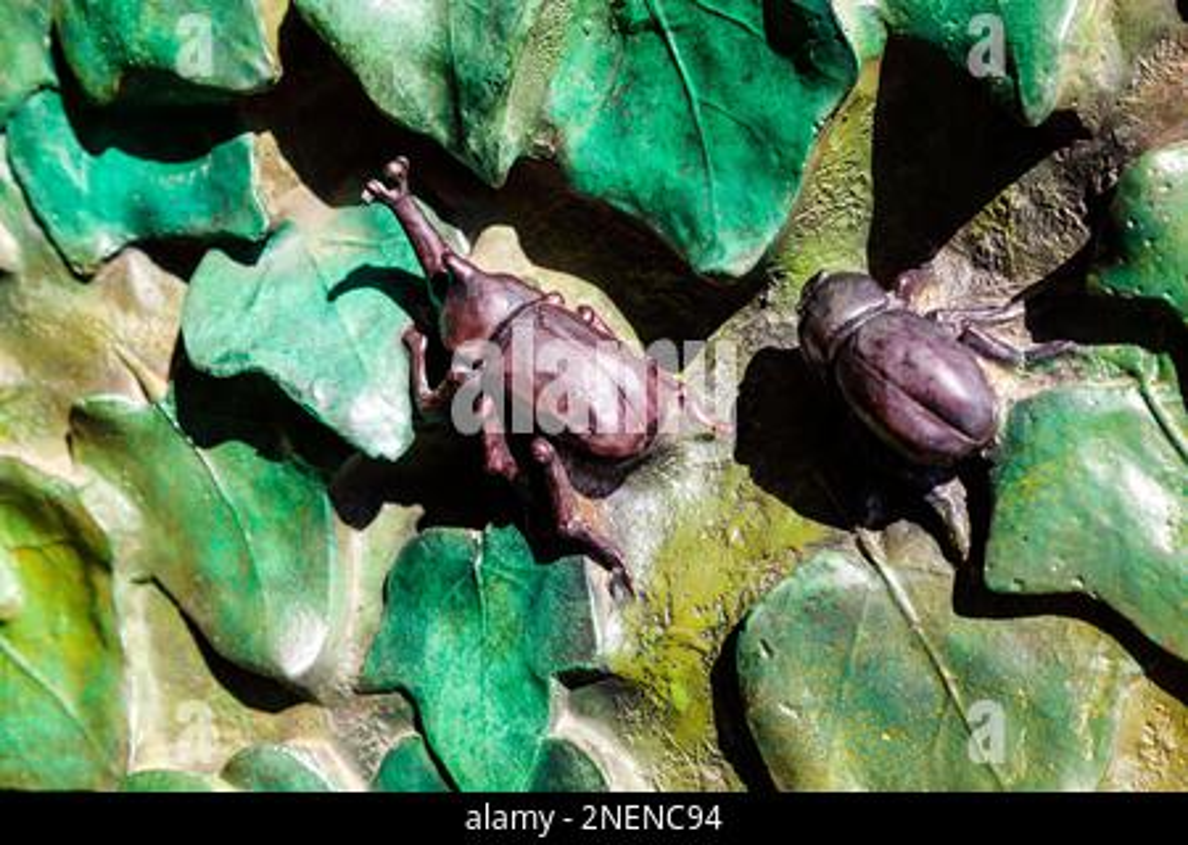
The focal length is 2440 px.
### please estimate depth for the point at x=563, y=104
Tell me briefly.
From the viewpoint of this photo, the point at x=563, y=104 is 0.490 meters away.

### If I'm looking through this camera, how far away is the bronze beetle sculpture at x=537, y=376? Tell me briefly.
The camera sees the bronze beetle sculpture at x=537, y=376 at a depth of 0.487 meters.

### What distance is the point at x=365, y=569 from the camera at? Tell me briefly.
The depth of the point at x=365, y=569 is 0.522 meters.

